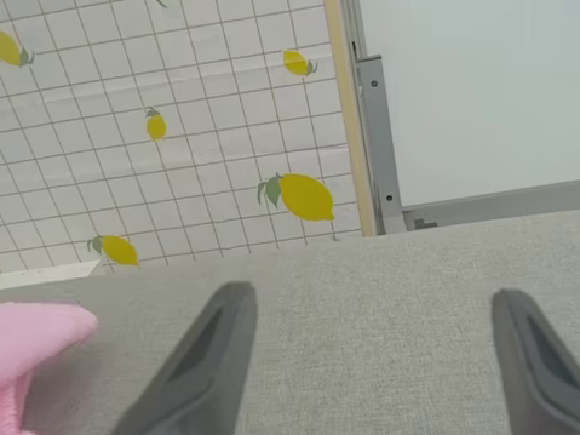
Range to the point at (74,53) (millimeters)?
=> 907 millimeters
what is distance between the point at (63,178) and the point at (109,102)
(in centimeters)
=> 15.6 centimeters
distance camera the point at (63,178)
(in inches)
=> 39.2 inches
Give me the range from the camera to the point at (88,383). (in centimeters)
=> 35.0 centimeters
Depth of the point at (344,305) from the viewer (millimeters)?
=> 369 millimeters
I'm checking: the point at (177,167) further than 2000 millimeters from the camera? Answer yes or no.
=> no
